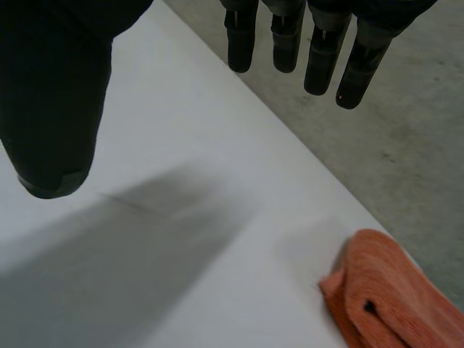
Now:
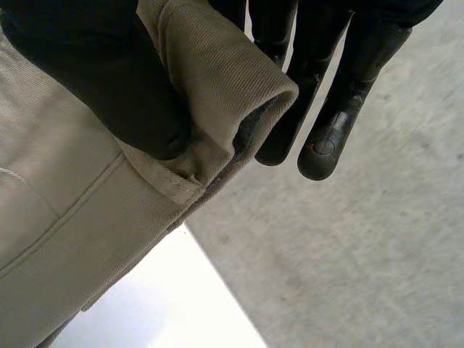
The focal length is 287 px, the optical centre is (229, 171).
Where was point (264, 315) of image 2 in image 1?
[361, 176]
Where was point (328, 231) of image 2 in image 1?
[447, 57]
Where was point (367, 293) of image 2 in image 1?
out of view
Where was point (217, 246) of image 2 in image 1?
[295, 109]
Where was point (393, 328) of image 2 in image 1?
out of view
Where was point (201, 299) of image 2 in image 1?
[294, 157]
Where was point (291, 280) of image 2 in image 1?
[394, 130]
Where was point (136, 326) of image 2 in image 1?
[245, 167]
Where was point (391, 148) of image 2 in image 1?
out of view
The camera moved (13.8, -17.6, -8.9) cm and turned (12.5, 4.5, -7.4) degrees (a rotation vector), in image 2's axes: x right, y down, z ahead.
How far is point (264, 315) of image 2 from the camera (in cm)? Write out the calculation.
In image 1: (361, 176)
Lens distortion: small
Without the rotation = (361, 176) rotated by (-12.5, -4.5, 7.4) degrees = (333, 254)
Parallax in x = 333 − 264 = 69 px
Pixels from centre = 333 − 229 = 104 px
Depth = (focal length × move right − pixels from centre × move ahead) / parallax = (287 × 13.8 − 104 × (-8.9)) / 69 = (3960.6 − (-925.6)) / 69 = 4886.2 / 69 = 70.8 cm
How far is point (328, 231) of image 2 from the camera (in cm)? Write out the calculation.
In image 1: (447, 57)
Lens distortion: small
Without the rotation = (447, 57) rotated by (-12.5, -4.5, 7.4) degrees = (412, 153)
Parallax in x = 412 − 328 = 84 px
Pixels from centre = 412 − 229 = 183 px
Depth = (focal length × move right − pixels from centre × move ahead) / parallax = (287 × 13.8 − 183 × (-8.9)) / 84 = (3960.6 − (-1628.7)) / 84 = 5589.3 / 84 = 66.5 cm
